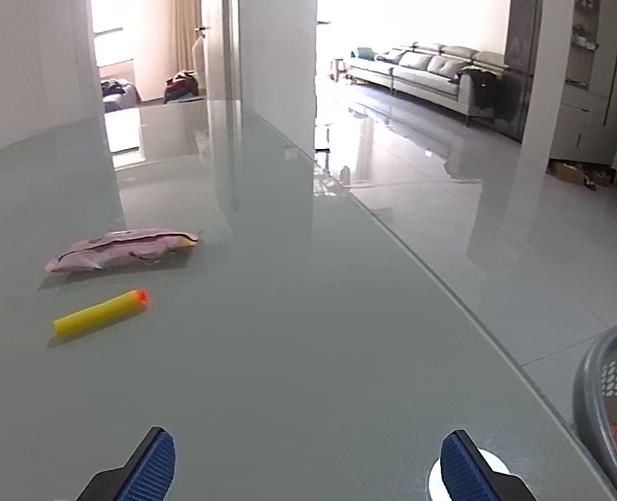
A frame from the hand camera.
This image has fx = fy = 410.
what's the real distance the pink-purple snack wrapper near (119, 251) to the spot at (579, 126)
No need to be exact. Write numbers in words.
Three hundred eighty-four centimetres

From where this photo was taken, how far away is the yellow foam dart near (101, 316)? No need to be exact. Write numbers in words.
Twenty-four centimetres

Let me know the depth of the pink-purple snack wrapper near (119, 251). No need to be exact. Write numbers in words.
Thirty centimetres

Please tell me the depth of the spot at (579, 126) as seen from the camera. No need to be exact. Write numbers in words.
Two hundred ninety centimetres

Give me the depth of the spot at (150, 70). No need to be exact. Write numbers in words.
Five hundred fifteen centimetres

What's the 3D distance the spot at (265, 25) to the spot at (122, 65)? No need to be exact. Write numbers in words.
Four hundred eighteen centimetres

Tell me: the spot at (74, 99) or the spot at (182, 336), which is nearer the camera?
The spot at (182, 336)

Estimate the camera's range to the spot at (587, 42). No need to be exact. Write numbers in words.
Two hundred fifty centimetres

